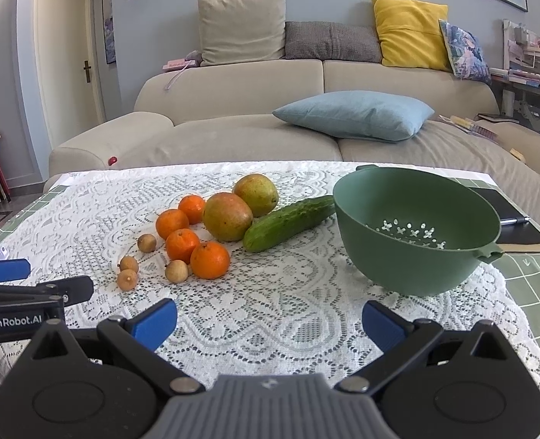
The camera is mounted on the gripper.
Q1. Depth reading at the spot at (150, 64)? Measure in centimetres. No need to be exact. Leave out the unit.
A1. 144

Q2. Checking: how far is the cucumber seen at (289, 223) from my camera right now? Measure in centimetres. No need to be exact. Leave out the unit.
A2. 36

Q3. Can you measure the cucumber seen at (289, 223) to the pen seen at (516, 220)? Measure in centimetres. No need to be exact. Leave out the unit.
A3. 39

Q4. How much farther from the camera is the spot at (73, 119) than the spot at (184, 239)? Measure in centimetres. No need to be exact. Leave out the unit.
A4. 191

Q5. Range to the pen seen at (516, 220)? Measure in centimetres. No need to be exact. Leave out the unit.
A5. 35

Q6. What is the distance between the camera and the spot at (219, 141)? Measure in centimetres. No need to be exact. Leave out the unit.
A6. 83

Q7. closer to camera: the spot at (79, 337) or the spot at (369, 88)?
A7. spot at (79, 337)

